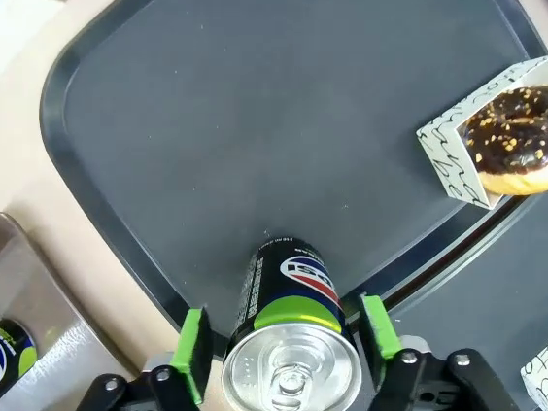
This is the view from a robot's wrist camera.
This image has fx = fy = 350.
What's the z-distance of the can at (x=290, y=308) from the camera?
Maybe 4.8 inches.
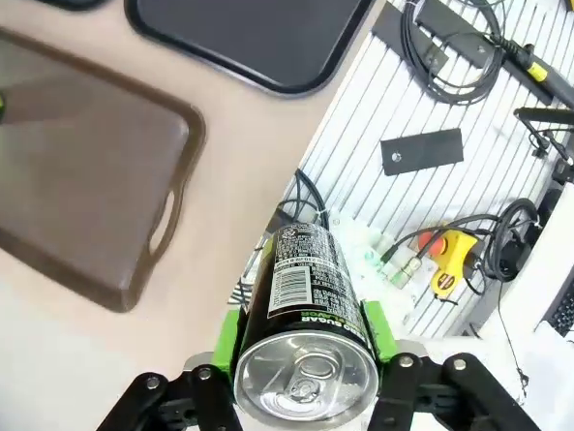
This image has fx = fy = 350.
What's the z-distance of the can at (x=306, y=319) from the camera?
Maybe 4.2 inches.
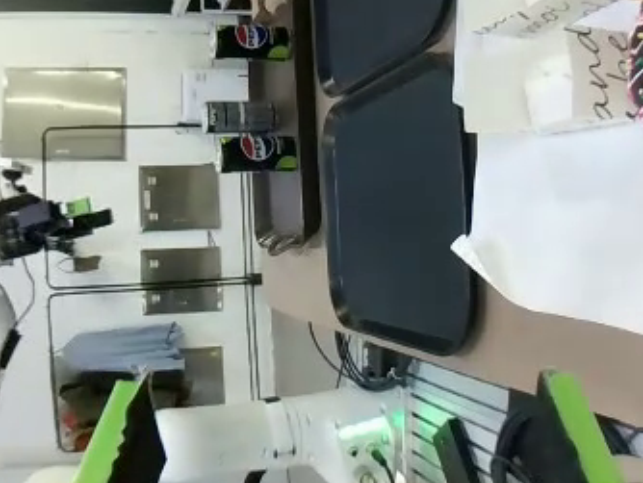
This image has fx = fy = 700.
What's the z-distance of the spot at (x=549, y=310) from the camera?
Maybe 16.2 inches.
